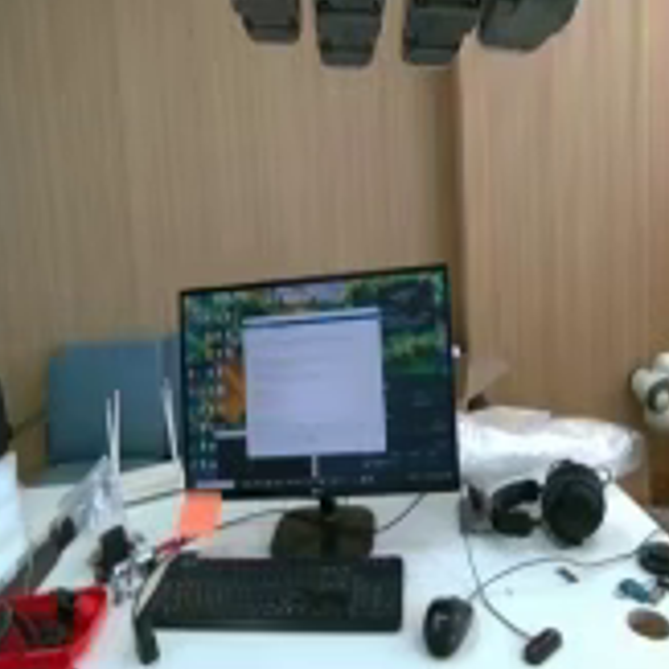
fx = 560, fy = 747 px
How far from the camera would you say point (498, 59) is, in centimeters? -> 249.8 cm
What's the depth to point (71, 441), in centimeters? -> 251.7 cm
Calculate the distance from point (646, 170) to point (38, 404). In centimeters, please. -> 305.1 cm
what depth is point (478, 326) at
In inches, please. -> 102.4 in
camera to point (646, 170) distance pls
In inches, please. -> 100.7 in
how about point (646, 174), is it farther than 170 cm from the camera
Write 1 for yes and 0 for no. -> 1
